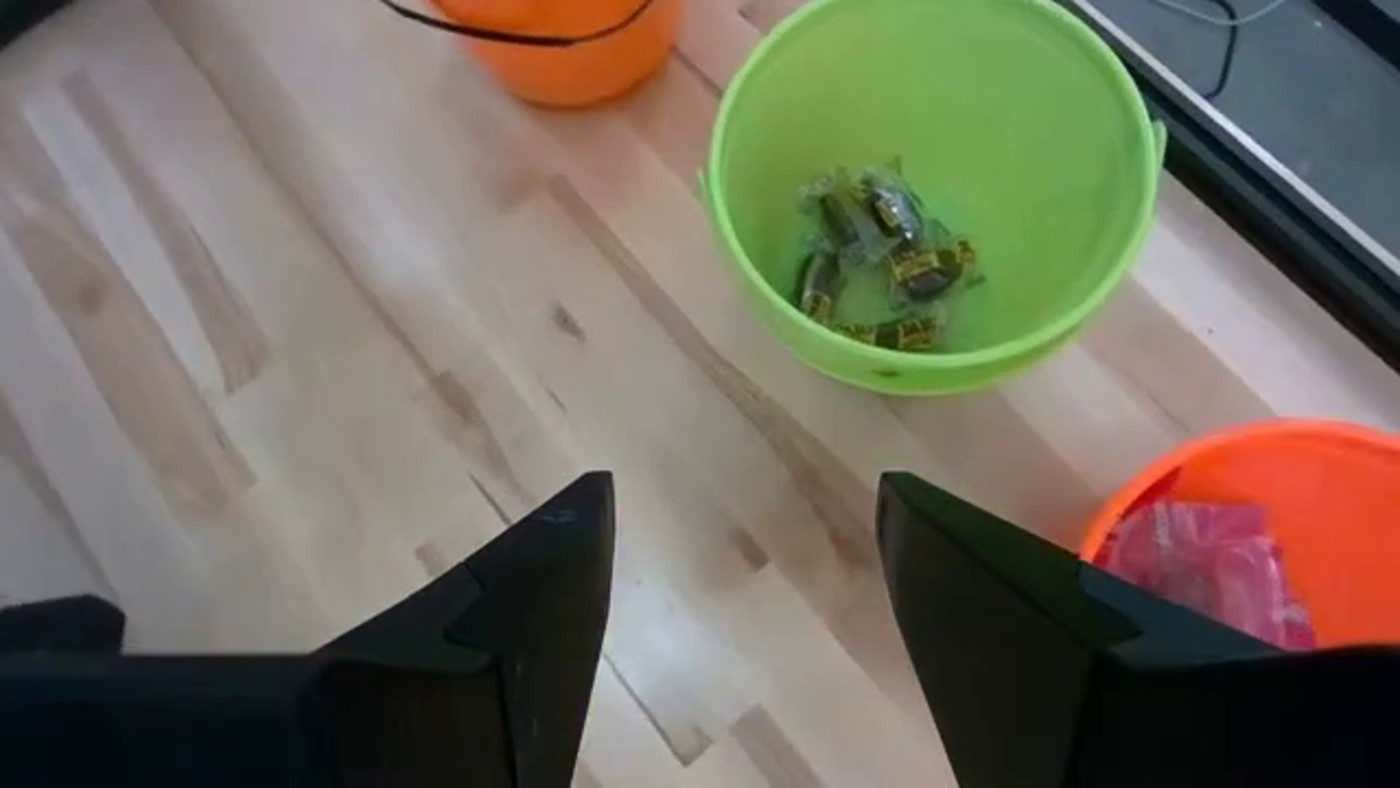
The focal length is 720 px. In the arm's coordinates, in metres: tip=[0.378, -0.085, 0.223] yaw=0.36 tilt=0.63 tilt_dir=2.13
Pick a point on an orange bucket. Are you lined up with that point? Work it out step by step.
Orange bucket: at (1278, 522)
Spot straight below the gripper: (788, 557)
Error right in the image ≈ 0.185 m
Error up in the image ≈ 0.011 m
Image right, in the arm's axes = (cos(yaw), sin(yaw)) = (cos(0.36), sin(0.36)) = (0.936, 0.352)
Image up, in the arm's axes = (-sin(yaw), cos(yaw)) = (-0.352, 0.936)
Move = error right · image right + error up · image up = 0.185 · (0.936, 0.352) + 0.011 · (-0.352, 0.936) = (0.169, 0.075) m
Goal = tip + move = (0.378, -0.085) + (0.169, 0.075) = (0.547, -0.010) m
Length of the move = √(0.169² + 0.075²) = 0.185 m
Lined up (within 0.02 m)? 0.185 ≥ 0.02, so no
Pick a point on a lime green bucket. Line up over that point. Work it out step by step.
Lime green bucket: at (941, 184)
Spot straight below the gripper: (788, 557)
Error right in the image ≈ 0.079 m
Error up in the image ≈ 0.175 m
Image right, in the arm's axes = (cos(yaw), sin(yaw)) = (cos(0.36), sin(0.36)) = (0.936, 0.352)
Image up, in the arm's axes = (-sin(yaw), cos(yaw)) = (-0.352, 0.936)
Move = error right · image right + error up · image up = 0.079 · (0.936, 0.352) + 0.175 · (-0.352, 0.936) = (0.012, 0.192) m
Goal = tip + move = (0.378, -0.085) + (0.012, 0.192) = (0.390, 0.107) m
Length of the move = √(0.012² + 0.192²) = 0.192 m
Already lined up (within 0.02 m)? 0.192 ≥ 0.02, so no
